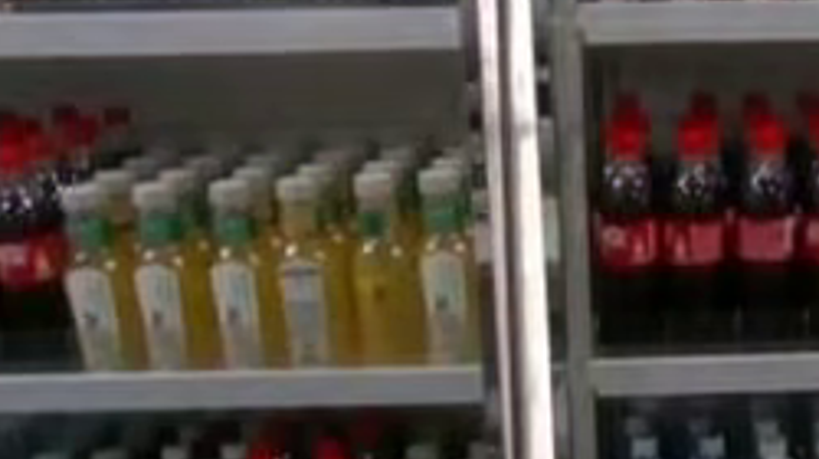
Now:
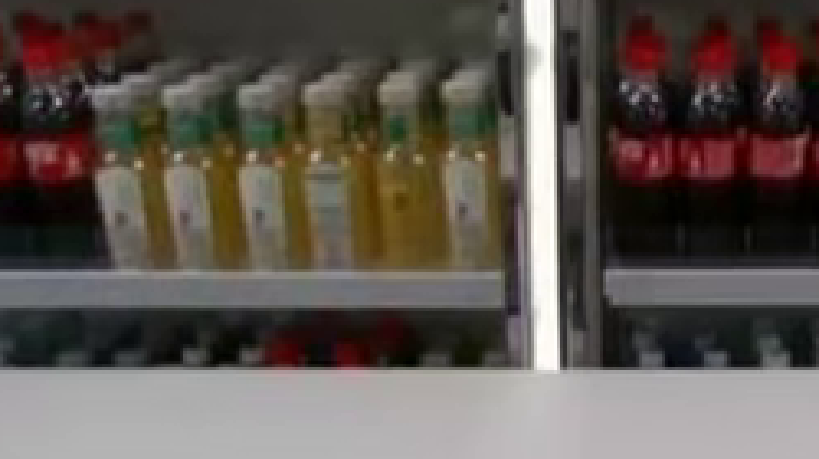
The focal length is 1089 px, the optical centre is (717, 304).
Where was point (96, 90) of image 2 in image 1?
[68, 189]
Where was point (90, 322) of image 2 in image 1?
[68, 421]
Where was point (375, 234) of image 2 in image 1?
[352, 329]
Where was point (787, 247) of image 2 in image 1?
[780, 331]
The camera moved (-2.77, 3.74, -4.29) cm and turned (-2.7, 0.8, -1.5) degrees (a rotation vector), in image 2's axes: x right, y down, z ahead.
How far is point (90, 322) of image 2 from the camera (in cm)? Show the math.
Match in image 1: (68, 421)
Lens distortion: small
With the camera's turn undone = (68, 421) rotated by (2.7, -0.8, 1.5) degrees = (47, 353)
Shift in x = 47 - 90 = -43 px
Pixels from centre = 47 - 717 = -670 px
Depth = (focal length * move right - pixels from centre * move ahead) / shift = (1089 * (-2.77) - (-670) * (-4.29)) / (-43) = (-3016.53 - 2874.3) / (-43) = -5890.83 / (-43) = 137.0 cm
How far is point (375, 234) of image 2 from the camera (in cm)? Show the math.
Match in image 1: (352, 329)
Lens distortion: small
With the camera's turn undone = (352, 329) rotated by (2.7, -0.8, 1.5) degrees = (335, 268)
Shift in x = 335 - 375 = -40 px
Pixels from centre = 335 - 717 = -382 px
Depth = (focal length * move right - pixels from centre * move ahead) / shift = (1089 * (-2.77) - (-382) * (-4.29)) / (-40) = (-3016.53 - 1638.78) / (-40) = -4655.31 / (-40) = 116.4 cm
